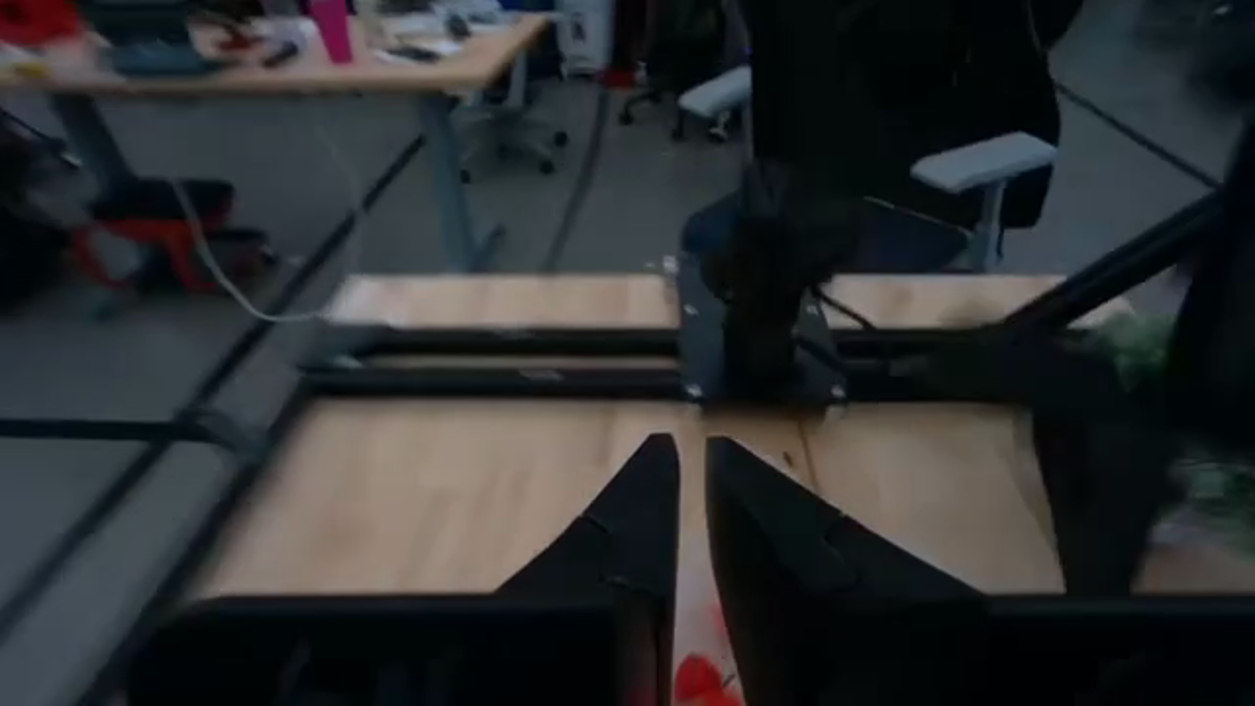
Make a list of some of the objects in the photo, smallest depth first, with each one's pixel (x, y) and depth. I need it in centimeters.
- wooden desk: [395, 495], 44.7 cm
- office chair: [944, 118], 131.1 cm
- wooden desk: [77, 75], 167.0 cm
- red and black stool: [150, 214], 218.2 cm
- office chair: [689, 38], 320.5 cm
- office chair: [499, 122], 323.2 cm

